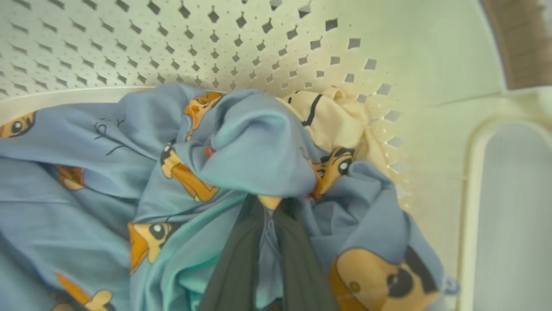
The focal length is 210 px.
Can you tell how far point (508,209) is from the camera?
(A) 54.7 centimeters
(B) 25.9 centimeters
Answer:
B
